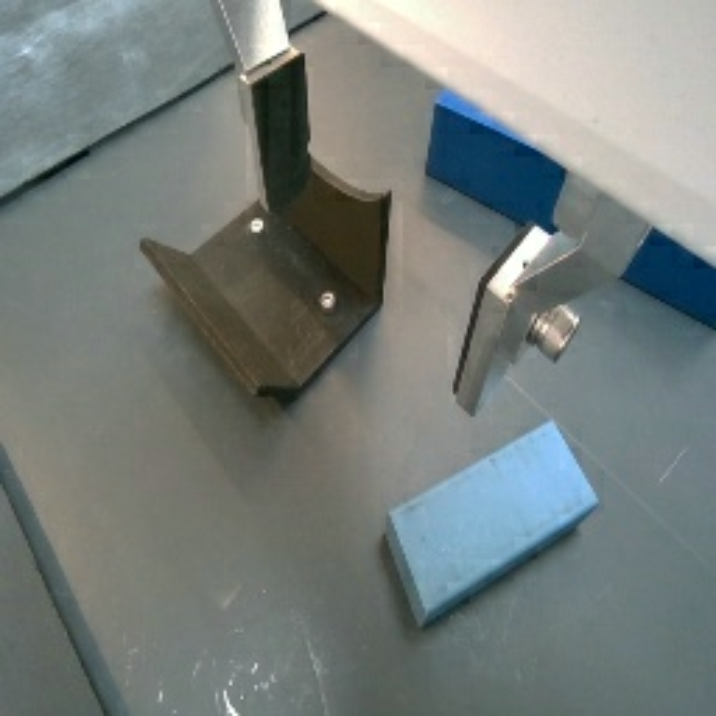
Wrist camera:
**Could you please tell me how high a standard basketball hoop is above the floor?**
A standard basketball hoop is 10 feet, or about 3.05 metres, above the floor.

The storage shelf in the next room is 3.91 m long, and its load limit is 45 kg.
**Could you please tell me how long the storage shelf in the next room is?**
3.91 m

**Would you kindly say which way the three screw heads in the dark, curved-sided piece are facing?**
Only two are visible, facing up

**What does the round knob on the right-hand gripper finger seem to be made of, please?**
It seems to be made of silvery metal.

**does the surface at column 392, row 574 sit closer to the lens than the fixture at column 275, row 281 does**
yes

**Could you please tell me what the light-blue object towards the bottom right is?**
A rectangular block

